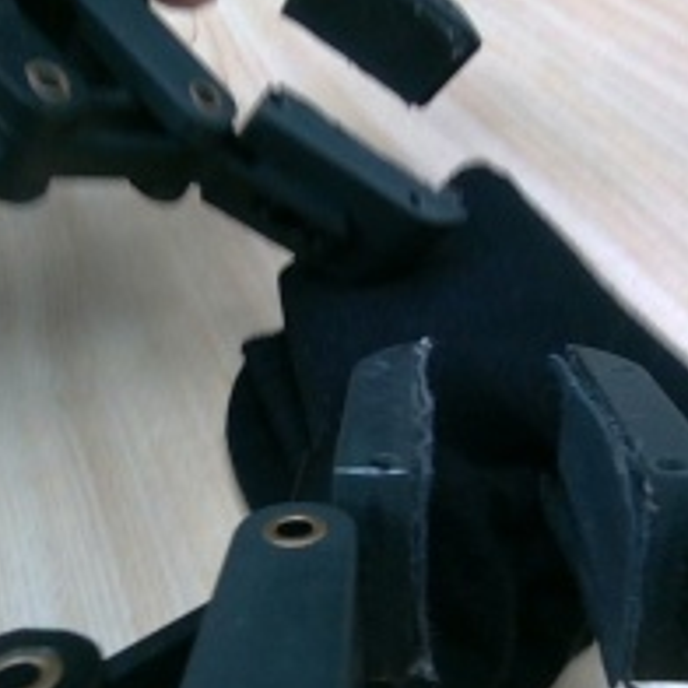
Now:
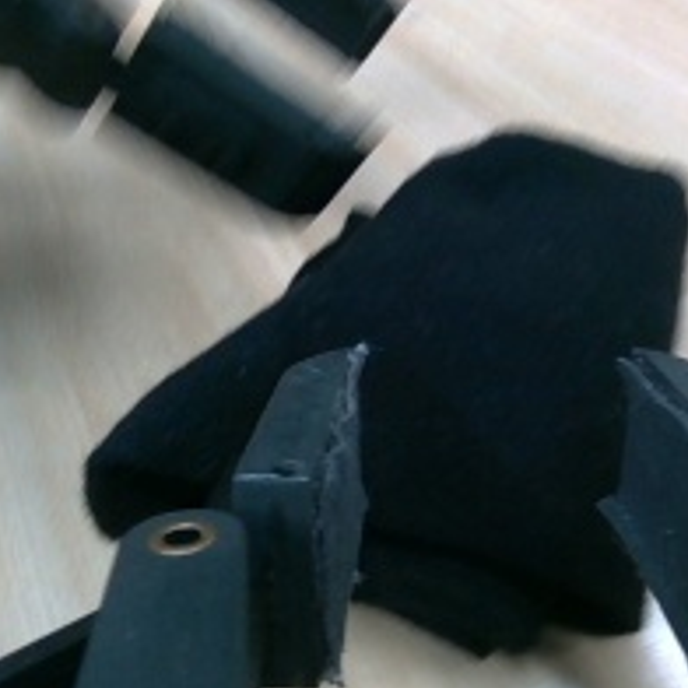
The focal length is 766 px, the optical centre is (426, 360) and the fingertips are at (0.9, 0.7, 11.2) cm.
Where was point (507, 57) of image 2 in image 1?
[546, 89]
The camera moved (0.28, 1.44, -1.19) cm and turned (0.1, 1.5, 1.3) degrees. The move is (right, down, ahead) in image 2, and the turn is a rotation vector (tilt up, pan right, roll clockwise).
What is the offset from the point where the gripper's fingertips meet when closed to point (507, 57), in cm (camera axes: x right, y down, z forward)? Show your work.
Same point in image 1: (546, 89)
Lens distortion: small
Without the rotation = (546, 89) rotated by (-0.1, -1.5, -1.3) degrees = (519, 89)
Shift in y = 89 − 57 = 32 px
Pixels from centre = 89 − 360 = -271 px
Depth = (focal length × move down − pixels from centre × move ahead) ÷ shift = (766 × 1.44 − (-271) × (-1.19)) ÷ 32 = (1103.04 − 322.49) ÷ 32 = 780.55 ÷ 32 = 24.4 cm
Right of the camera = (x − centre x) × depth ÷ focal length = (507 − 426) × 24.4 ÷ 766 = 2.6 cm
Down from the camera = (y − centre y) × depth ÷ focal length = (57 − 360) × 24.4 ÷ 766 = -9.7 cm
Offset = (right, down, depth) − fingertips = (2.6, -9.7, 24.4) − (0.9, 0.7, 11.2) = (1.7, -10.4, 13.2) cm
Would closing now pinch that exact spot? no
